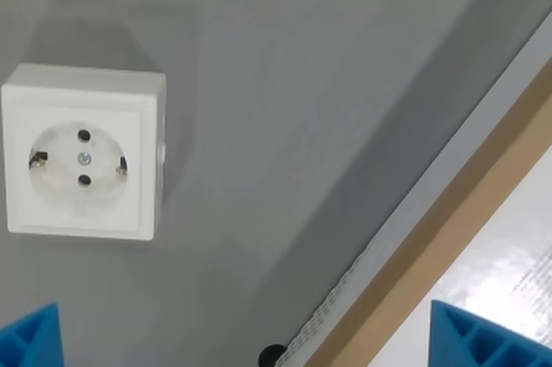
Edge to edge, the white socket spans 64 mm.
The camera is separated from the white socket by 384 mm.
